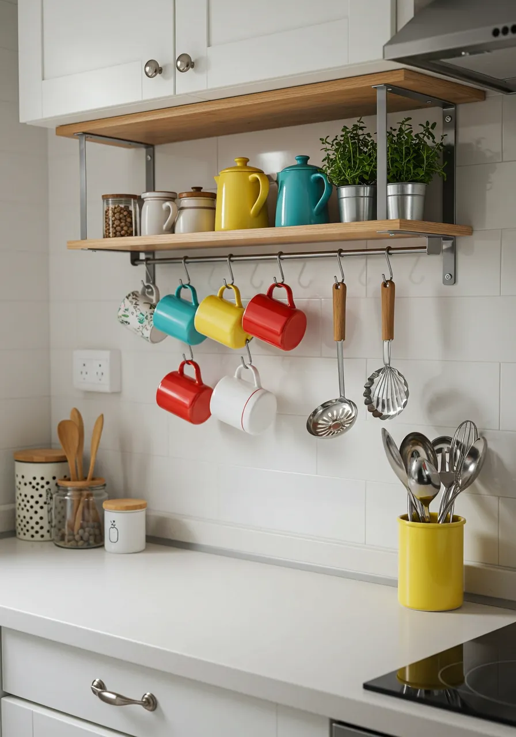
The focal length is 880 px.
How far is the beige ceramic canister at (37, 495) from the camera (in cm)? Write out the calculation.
Edges: (40, 448), (42, 541)
Real span ≈ 23.9 cm
Apparent span = √((42 - 40)² + (541 - 448)²) = 93 px
Depth = focal length × real span / apparent span = 880 × 23.9 / 93 = 226.2 cm
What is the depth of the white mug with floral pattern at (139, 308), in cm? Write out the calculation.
Edges: (142, 280), (142, 338)
Real span ≈ 13.9 cm
Apparent span = 338 - 280 = 58 px
Depth = focal length × real span / apparent span = 880 × 13.9 / 58 = 210.9 cm
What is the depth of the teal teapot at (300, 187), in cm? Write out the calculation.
Edges: (303, 155), (303, 225)
Real span ≈ 13.8 cm
Apparent span = 225 - 155 = 70 px
Depth = focal length × real span / apparent span = 880 × 13.8 / 70 = 173.5 cm
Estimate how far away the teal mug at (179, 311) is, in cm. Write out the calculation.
Edges: (188, 284), (188, 345)
Real span ≈ 13.9 cm
Apparent span = 345 - 284 = 61 px
Depth = focal length × real span / apparent span = 880 × 13.9 / 61 = 200.5 cm
